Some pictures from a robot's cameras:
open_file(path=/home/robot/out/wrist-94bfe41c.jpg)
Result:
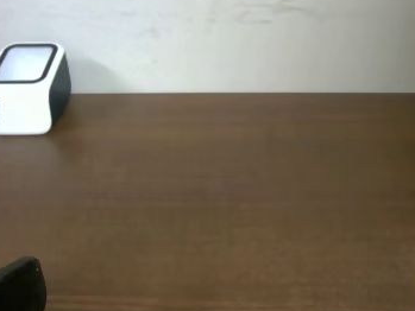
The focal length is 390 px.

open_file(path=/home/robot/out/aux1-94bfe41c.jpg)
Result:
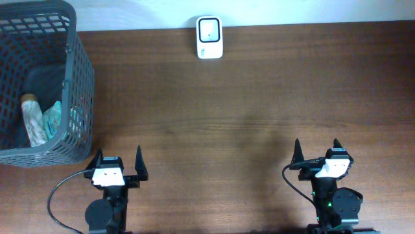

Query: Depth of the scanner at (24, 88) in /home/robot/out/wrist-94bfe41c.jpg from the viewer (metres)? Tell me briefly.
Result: Estimated at 0.496 metres.
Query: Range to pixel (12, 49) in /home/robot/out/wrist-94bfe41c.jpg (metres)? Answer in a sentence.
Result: The camera is 0.560 metres from pixel (12, 49) in /home/robot/out/wrist-94bfe41c.jpg.
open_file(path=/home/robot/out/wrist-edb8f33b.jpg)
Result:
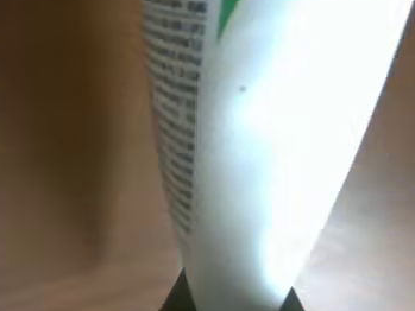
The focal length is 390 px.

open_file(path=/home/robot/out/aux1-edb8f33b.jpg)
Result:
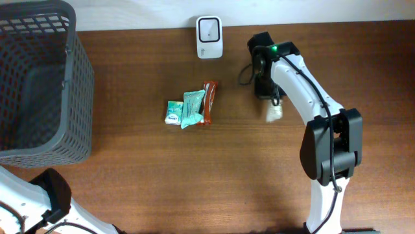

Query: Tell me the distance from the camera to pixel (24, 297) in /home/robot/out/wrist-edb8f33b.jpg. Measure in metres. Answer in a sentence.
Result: I'd estimate 0.176 metres.
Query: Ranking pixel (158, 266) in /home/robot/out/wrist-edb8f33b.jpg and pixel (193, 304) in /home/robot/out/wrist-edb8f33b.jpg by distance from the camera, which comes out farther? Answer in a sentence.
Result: Pixel (158, 266) in /home/robot/out/wrist-edb8f33b.jpg sits farther back.
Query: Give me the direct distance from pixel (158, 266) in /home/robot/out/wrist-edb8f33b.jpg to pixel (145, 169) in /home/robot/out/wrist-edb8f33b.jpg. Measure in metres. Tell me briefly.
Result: Around 0.050 metres, point to point.
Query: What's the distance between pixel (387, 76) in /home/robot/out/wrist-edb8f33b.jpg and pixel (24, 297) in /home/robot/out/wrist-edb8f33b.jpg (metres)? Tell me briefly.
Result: About 0.202 metres apart.
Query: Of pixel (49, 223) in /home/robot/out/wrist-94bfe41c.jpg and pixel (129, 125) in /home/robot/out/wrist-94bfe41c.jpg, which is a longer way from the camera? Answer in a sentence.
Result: That's pixel (129, 125) in /home/robot/out/wrist-94bfe41c.jpg.
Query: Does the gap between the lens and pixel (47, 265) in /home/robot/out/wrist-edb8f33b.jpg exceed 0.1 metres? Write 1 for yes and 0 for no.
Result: 1
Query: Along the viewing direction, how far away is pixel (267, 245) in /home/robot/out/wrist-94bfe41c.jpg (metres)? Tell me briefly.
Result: Estimated at 0.337 metres.
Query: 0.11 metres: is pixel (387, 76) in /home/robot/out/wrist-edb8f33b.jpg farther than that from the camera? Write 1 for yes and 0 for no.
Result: 1
